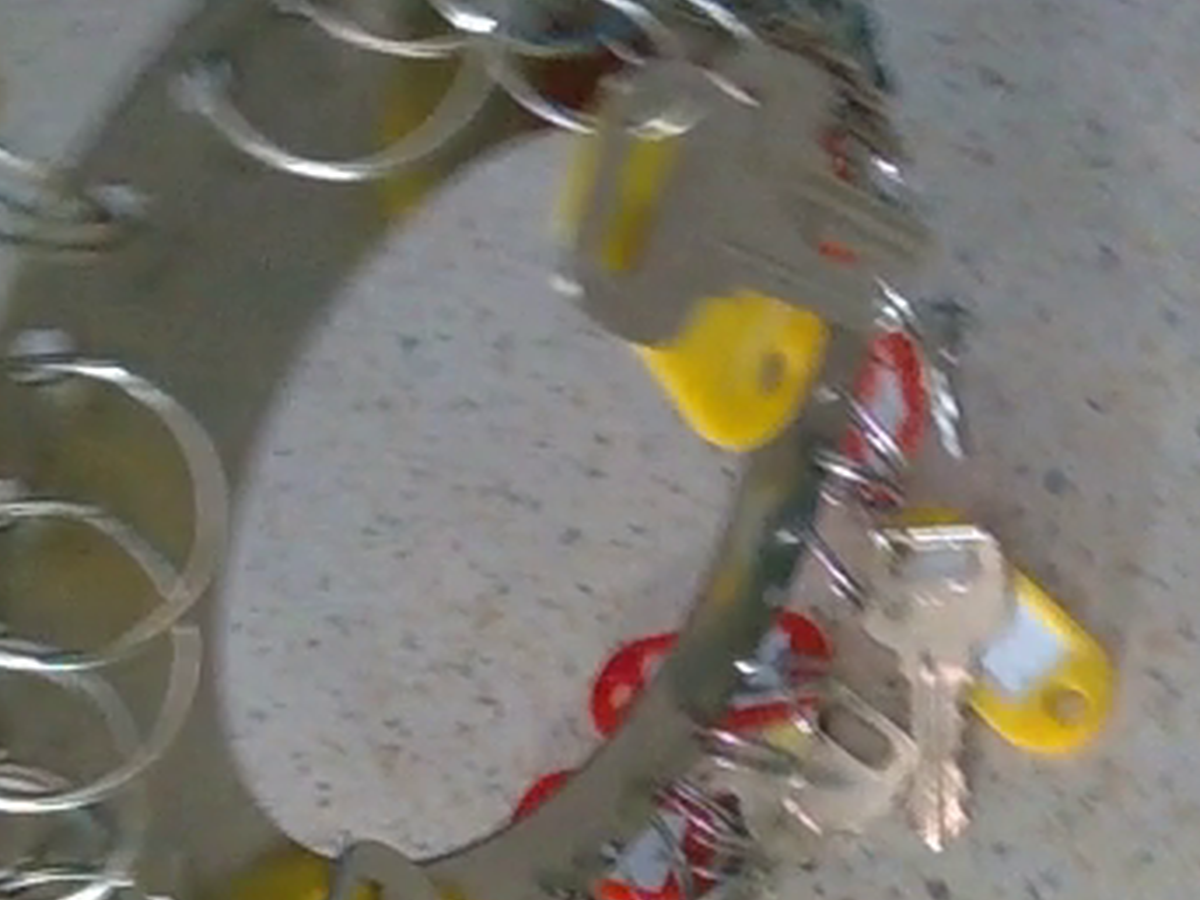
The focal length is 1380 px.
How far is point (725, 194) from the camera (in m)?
0.126
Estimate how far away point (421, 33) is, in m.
0.103
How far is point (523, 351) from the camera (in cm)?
30.7
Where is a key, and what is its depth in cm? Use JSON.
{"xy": [750, 208], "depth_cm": 13.0}
